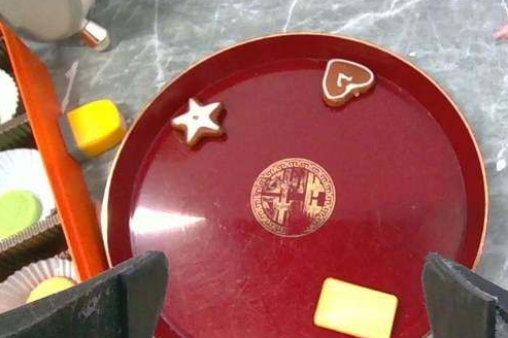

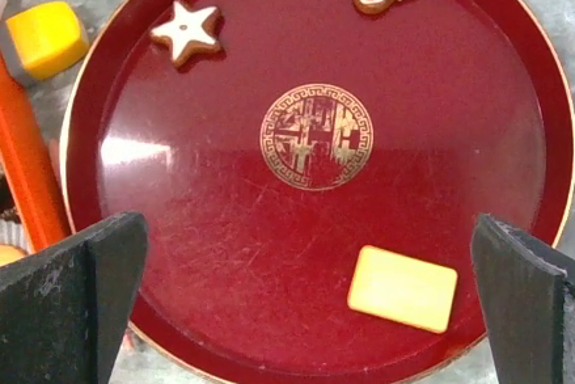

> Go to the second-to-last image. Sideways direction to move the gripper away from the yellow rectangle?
left
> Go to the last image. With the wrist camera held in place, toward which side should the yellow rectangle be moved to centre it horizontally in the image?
left
